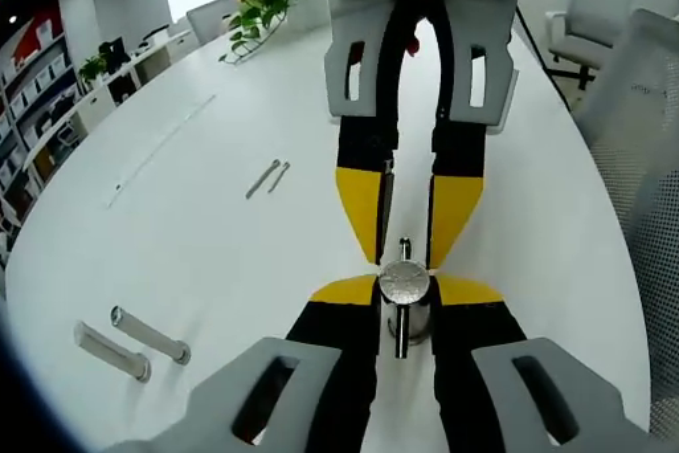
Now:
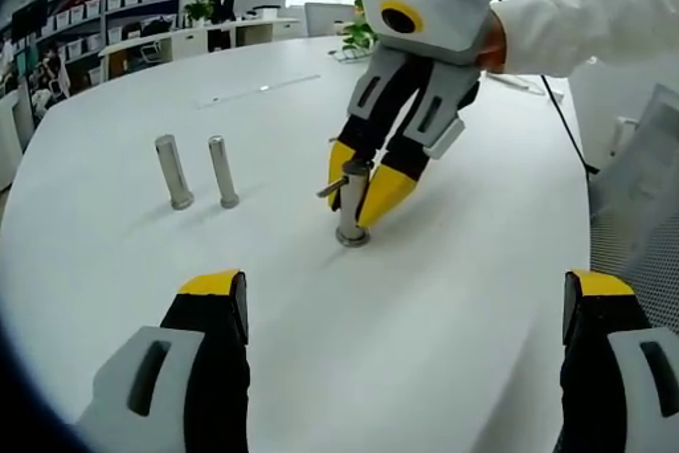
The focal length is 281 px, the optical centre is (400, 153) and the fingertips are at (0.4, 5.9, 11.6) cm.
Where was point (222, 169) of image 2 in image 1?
[141, 331]
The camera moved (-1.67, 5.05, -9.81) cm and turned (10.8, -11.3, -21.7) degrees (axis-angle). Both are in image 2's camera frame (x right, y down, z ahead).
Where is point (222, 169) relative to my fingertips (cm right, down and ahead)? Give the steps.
In image 1: (141, 331)
Lens distortion: too large to triangulate
Depth by eye: about 19.6 cm
Right of the camera: about -14.6 cm
Down from the camera: about 1.3 cm
Offset = (right, down, depth) - fingertips = (-14.6, 1.3, 19.6) - (0.4, 5.9, 11.6) = (-15.0, -4.6, 8.0) cm
Between the fingers? no
